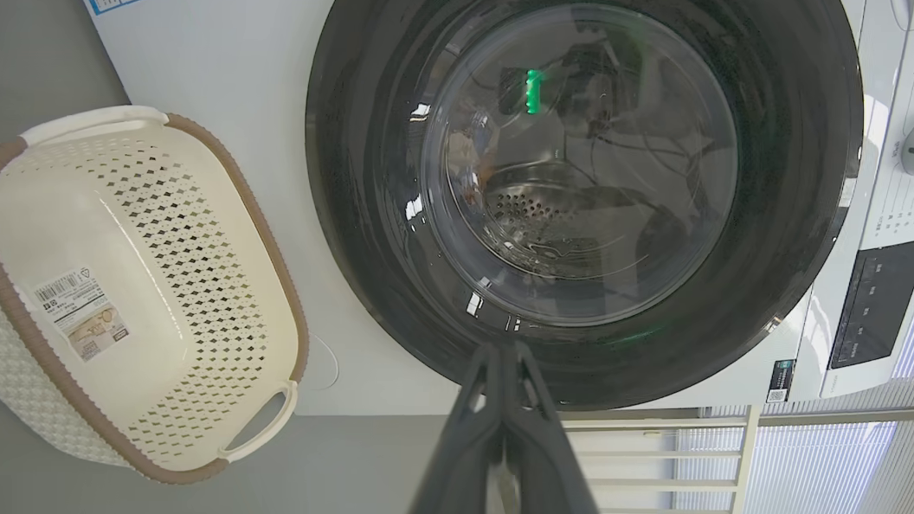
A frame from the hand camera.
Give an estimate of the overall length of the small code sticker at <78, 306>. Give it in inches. Approximately 2.9 inches
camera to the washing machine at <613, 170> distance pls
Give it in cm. Approximately 38.9 centimetres
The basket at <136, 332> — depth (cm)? Approximately 41.0 centimetres
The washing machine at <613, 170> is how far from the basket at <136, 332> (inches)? Approximately 19.3 inches
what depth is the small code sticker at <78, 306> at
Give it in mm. Approximately 360 millimetres
